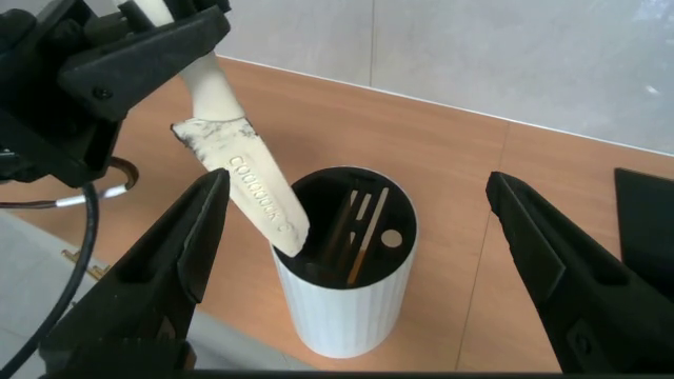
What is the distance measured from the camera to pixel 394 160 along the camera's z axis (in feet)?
2.294

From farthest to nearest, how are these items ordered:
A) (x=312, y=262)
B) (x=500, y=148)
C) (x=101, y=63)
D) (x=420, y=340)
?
(x=500, y=148) > (x=420, y=340) > (x=312, y=262) > (x=101, y=63)

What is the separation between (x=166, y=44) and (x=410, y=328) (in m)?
0.451

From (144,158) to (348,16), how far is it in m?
0.531

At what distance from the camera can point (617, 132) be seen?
2.256 ft

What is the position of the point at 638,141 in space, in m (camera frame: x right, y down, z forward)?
(0.607, -0.091, 0.686)

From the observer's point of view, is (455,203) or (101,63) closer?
(101,63)

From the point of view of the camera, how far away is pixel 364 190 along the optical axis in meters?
0.370

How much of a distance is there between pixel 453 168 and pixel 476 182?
52 mm

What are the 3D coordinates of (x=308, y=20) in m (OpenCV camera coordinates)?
(-0.063, -0.381, 0.786)

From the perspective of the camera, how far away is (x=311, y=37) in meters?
0.816

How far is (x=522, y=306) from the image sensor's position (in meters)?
0.489

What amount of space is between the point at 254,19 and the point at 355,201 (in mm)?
681

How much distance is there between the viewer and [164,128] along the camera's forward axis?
0.799m

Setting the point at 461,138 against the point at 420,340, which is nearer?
the point at 420,340

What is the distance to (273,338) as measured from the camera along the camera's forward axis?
0.475 meters

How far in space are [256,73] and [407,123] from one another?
1.417 ft

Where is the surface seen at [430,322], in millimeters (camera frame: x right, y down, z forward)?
(132, 190, 481)

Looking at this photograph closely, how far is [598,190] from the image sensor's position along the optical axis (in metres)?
0.629

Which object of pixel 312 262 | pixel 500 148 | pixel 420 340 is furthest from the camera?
pixel 500 148

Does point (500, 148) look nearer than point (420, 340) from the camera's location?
No

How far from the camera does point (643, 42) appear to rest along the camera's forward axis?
563 millimetres

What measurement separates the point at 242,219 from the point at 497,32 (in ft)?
1.904
